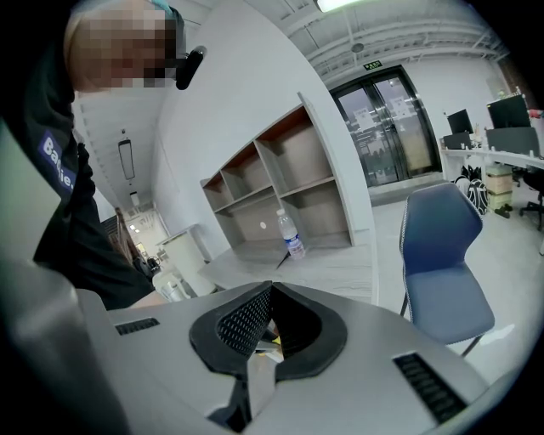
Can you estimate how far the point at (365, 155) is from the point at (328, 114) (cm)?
Just about 267.8 centimetres.
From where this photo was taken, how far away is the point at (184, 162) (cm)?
Somewhere near 114.2 centimetres.
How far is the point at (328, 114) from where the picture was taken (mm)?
Close to 403 millimetres.
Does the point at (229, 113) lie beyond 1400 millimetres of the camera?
no
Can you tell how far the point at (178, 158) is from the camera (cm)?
That's 118.1 centimetres.
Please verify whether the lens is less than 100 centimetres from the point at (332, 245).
yes
